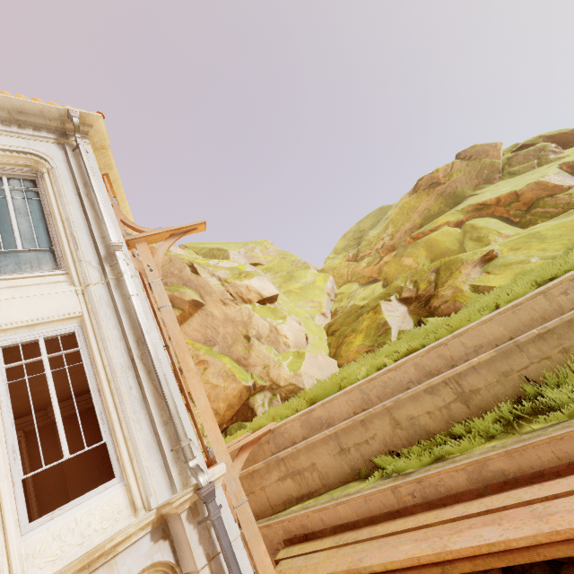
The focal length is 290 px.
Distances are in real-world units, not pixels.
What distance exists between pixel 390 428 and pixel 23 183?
9.21m

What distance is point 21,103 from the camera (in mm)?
6074

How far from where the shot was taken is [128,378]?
4.84m

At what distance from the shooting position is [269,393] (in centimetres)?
912

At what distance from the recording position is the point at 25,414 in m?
9.62

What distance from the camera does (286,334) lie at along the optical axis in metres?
10.4

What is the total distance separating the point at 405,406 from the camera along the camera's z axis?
5.67 meters

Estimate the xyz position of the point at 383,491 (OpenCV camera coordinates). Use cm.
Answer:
(164, 349, 488)

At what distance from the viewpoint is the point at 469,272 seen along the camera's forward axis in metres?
8.88

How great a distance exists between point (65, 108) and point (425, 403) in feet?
32.9

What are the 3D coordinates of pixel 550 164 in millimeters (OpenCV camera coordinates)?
(11708, -5445, 12766)

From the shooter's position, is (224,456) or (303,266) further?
(303,266)

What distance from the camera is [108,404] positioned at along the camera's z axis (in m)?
4.62

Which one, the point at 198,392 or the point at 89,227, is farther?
the point at 89,227

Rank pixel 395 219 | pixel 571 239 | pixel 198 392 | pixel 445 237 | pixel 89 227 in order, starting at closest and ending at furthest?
pixel 198 392, pixel 89 227, pixel 571 239, pixel 445 237, pixel 395 219

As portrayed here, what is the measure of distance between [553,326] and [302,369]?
6204 mm

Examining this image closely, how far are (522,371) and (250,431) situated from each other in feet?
19.3

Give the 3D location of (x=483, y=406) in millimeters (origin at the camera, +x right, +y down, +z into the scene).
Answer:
(3580, 2177, 5219)

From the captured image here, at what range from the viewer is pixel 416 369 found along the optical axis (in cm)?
570

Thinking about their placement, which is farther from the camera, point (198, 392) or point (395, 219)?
point (395, 219)

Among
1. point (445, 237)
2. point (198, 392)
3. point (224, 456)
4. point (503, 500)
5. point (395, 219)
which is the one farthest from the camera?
point (395, 219)

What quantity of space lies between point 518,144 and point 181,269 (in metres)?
21.1

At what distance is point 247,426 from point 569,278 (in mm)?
8190
